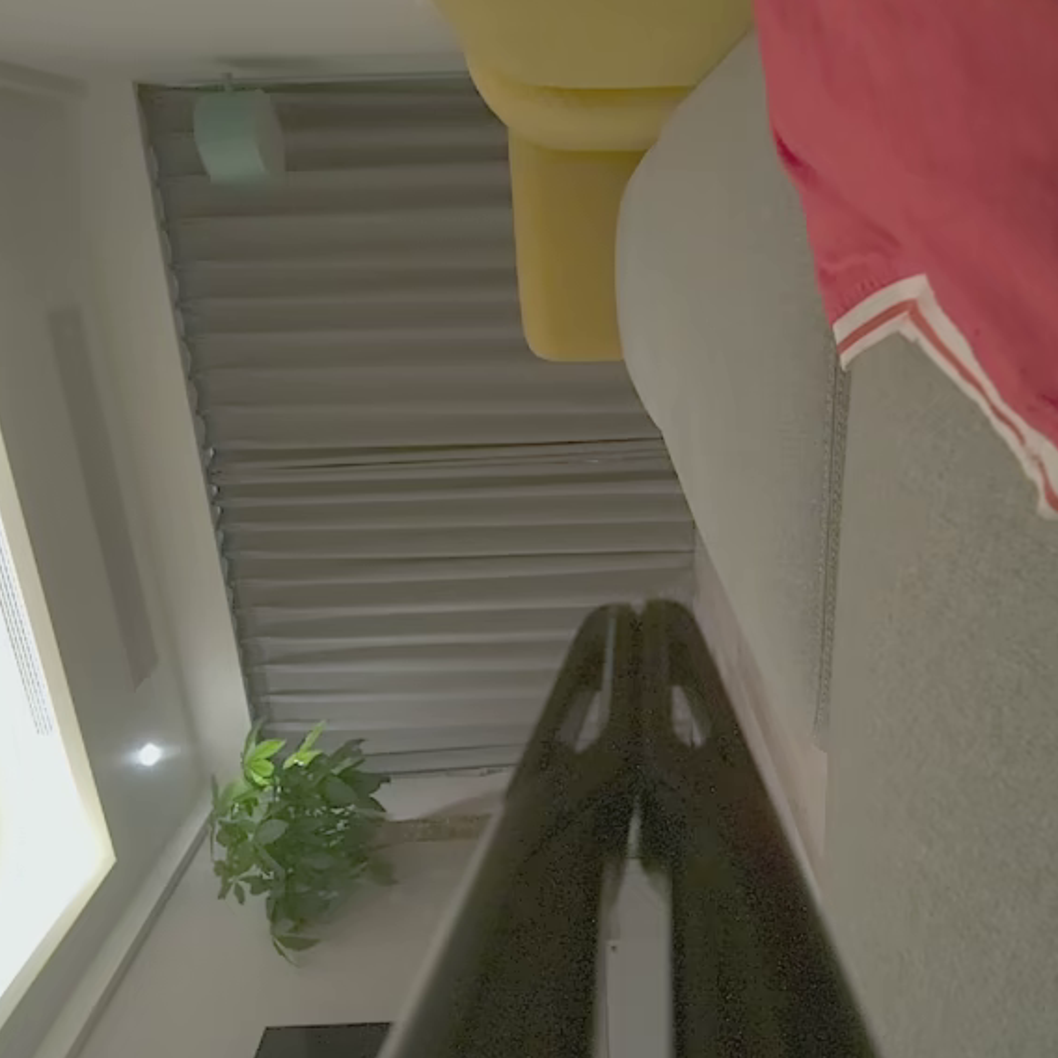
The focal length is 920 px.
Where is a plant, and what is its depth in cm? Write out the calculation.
Pixel: (300, 813)
Endpoints: (214, 849), (377, 835)
Size in the image = √((377 − 214)² + (849 − 835)²) = 164 px
True size ≈ 59.9 cm
Depth = focal length × true size ÷ size in the image = 920 × 59.9 ÷ 164 = 336.0 cm
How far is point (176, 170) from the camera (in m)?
3.396
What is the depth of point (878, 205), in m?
0.197
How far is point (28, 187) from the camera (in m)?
3.079
